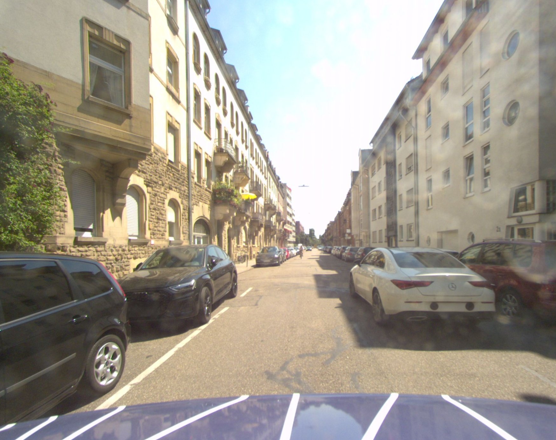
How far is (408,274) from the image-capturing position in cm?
466

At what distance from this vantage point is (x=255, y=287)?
453 inches

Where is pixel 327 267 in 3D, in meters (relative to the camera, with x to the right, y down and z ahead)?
(3.52, 3.35, 19.77)

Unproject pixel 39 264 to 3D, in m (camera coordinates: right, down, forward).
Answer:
(-5.64, 1.08, 7.25)

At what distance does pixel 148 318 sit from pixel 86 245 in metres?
5.11

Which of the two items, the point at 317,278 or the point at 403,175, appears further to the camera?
the point at 403,175

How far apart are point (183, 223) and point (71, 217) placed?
23.2ft

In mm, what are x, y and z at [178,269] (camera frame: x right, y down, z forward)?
(-2482, 1269, 7464)

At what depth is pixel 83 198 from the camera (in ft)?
30.7

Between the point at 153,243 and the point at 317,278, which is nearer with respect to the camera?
the point at 153,243

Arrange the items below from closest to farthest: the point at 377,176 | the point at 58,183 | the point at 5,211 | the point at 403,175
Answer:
the point at 5,211 < the point at 58,183 < the point at 403,175 < the point at 377,176

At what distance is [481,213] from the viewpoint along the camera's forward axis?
44.4 ft

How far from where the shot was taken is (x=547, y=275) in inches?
181

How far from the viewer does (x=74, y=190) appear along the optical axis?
898cm

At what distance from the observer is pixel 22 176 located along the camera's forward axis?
7.17m

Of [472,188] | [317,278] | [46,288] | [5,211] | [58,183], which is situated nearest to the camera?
[46,288]

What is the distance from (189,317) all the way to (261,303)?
3253mm

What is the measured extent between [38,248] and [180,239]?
809 cm

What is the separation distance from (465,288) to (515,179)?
10271mm

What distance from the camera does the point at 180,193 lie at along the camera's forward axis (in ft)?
50.8

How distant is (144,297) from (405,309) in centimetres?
438

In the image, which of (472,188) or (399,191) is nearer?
(472,188)

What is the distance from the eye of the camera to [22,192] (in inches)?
277
